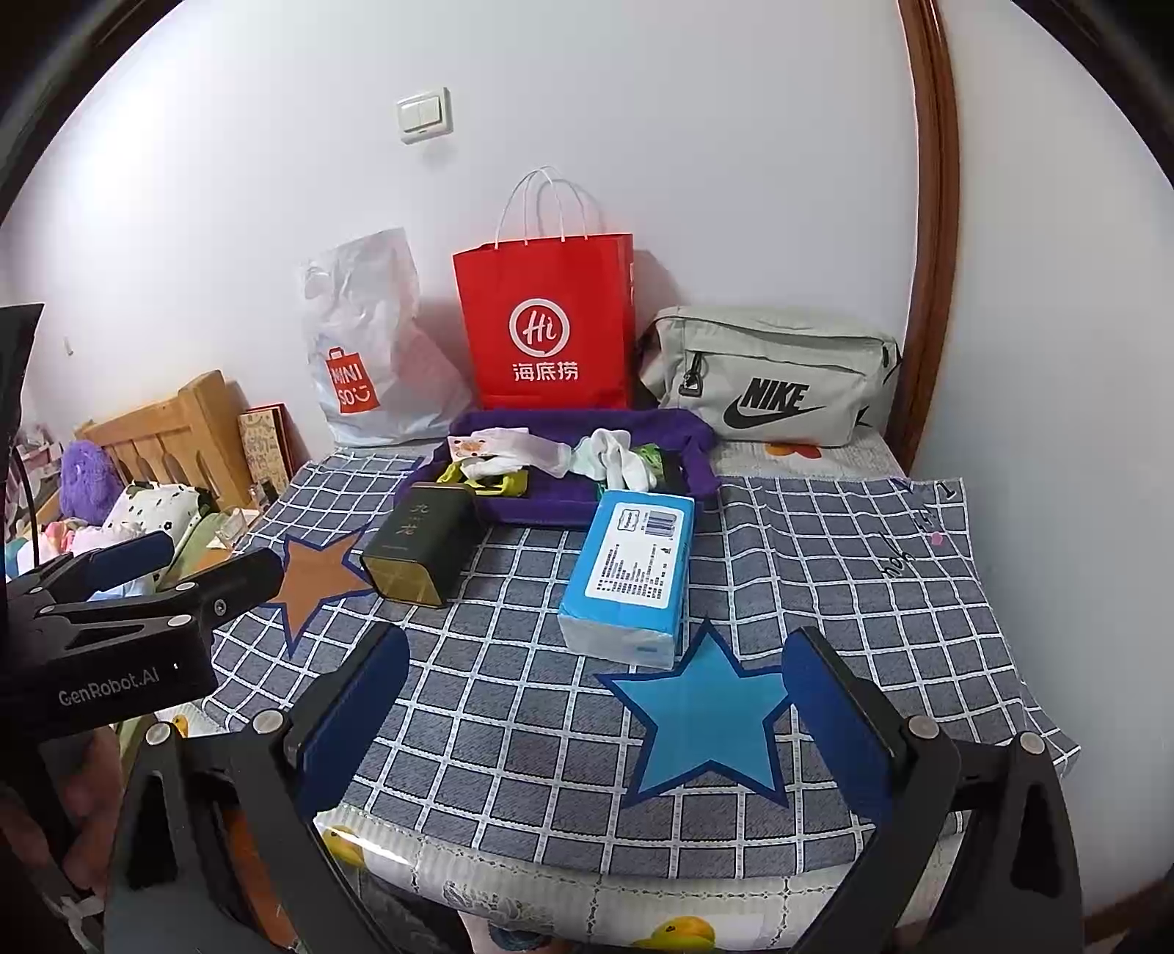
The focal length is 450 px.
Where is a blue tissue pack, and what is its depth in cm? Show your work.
Pixel: (621, 604)
Opposite edges: (572, 571), (685, 584)
Size in pixels = √((685 − 572)² + (584 − 571)²) = 114 px
Physical size ≈ 9.0 cm
Distance from the camera = focal length × physical size ÷ size in pixels = 450 × 9.0 ÷ 114 = 35.5 cm
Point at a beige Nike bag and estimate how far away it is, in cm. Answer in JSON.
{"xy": [789, 376], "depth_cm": 54.8}
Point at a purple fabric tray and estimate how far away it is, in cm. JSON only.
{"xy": [552, 501], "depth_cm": 46.7}
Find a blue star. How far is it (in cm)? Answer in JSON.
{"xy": [706, 713], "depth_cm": 30.4}
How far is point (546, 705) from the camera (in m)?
0.320
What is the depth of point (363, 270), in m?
0.475
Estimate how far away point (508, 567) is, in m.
0.446
